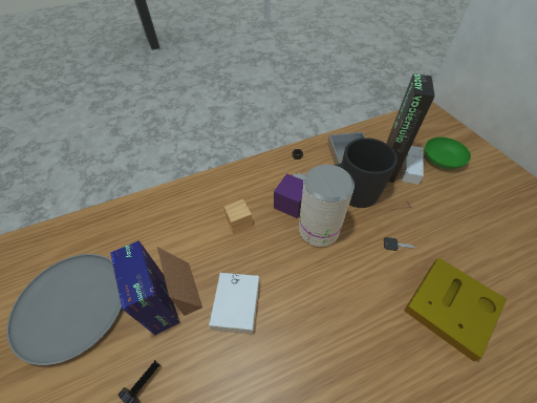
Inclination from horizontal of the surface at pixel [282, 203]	90 deg
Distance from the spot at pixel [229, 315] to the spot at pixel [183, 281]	8cm
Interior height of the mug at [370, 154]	8cm
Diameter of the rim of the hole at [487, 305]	2cm
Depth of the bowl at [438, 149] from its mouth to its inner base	2cm
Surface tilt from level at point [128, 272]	0 deg
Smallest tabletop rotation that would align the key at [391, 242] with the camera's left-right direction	11 deg
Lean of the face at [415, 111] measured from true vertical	0 deg
